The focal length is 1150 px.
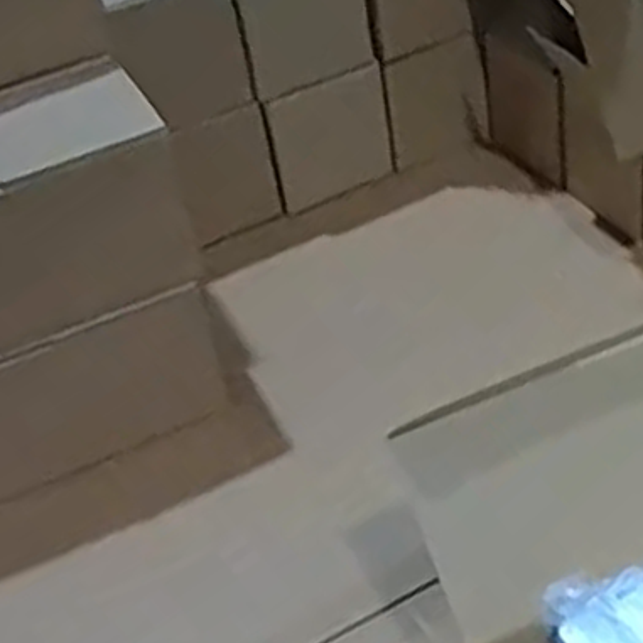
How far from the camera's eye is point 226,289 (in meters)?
0.804

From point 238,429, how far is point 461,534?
285 mm

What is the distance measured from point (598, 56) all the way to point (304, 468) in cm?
29.4

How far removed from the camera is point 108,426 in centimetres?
67.6

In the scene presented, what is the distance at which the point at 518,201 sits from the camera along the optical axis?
79.7cm

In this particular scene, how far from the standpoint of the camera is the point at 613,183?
0.790 metres

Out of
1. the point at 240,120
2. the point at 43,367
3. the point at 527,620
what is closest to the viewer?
the point at 527,620

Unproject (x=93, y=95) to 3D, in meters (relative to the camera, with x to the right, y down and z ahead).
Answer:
(-0.119, -0.119, 0.618)

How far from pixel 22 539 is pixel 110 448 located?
0.072 m

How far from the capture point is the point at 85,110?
61.2cm

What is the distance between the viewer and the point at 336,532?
62.5 cm

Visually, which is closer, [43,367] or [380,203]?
[43,367]

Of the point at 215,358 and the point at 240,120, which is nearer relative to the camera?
the point at 215,358

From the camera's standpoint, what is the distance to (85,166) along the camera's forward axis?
58.4 cm

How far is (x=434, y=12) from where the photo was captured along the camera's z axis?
0.821m

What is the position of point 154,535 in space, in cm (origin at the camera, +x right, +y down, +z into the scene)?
(-9.0, 11.7, 63.9)

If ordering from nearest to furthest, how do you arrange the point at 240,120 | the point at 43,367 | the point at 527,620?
the point at 527,620 < the point at 43,367 < the point at 240,120

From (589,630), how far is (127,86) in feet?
1.192

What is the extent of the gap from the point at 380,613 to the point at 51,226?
0.255 m

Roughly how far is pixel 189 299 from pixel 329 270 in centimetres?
17.0

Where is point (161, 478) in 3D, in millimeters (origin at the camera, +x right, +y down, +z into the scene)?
(-95, 94, 702)

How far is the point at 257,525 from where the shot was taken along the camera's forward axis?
2.082 ft
